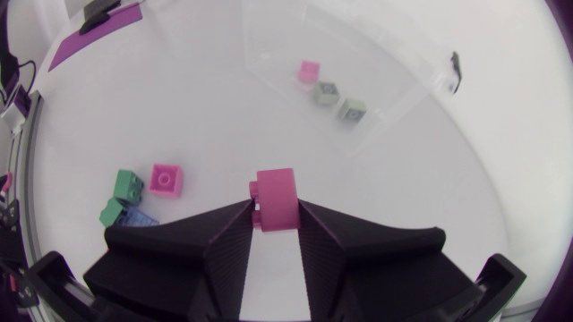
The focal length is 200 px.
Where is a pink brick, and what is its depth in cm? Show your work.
Pixel: (278, 191)
Edges: (271, 170), (277, 230)
Size in the image = √((277 − 271)² + (230 − 170)²) = 60 px
Physical size ≈ 3.2 cm
Distance = focal length × physical size / size in the image = 200 × 3.2 / 60 = 10.7 cm
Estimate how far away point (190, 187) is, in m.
0.209
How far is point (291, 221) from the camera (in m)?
0.099
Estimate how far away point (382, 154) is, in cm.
28.3
